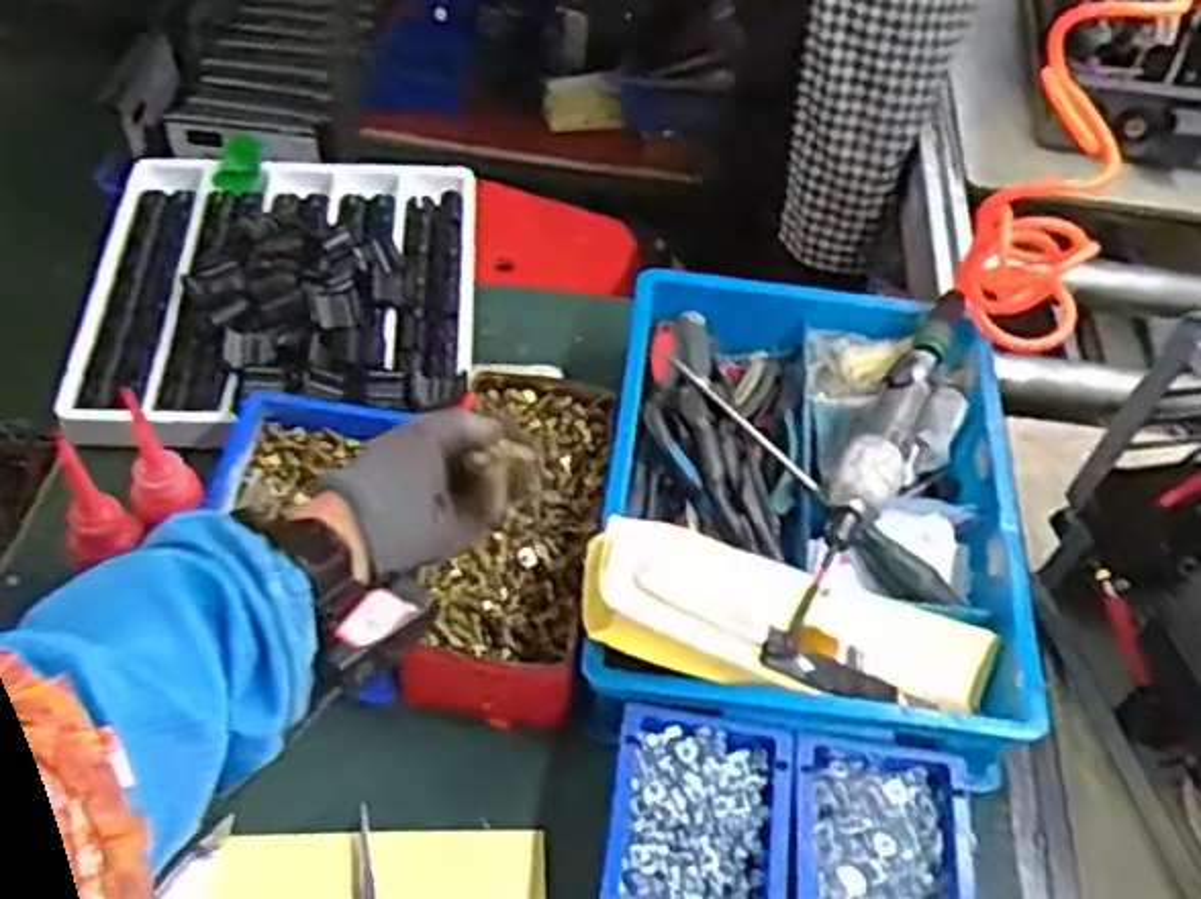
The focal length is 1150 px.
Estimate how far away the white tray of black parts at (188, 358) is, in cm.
92.9
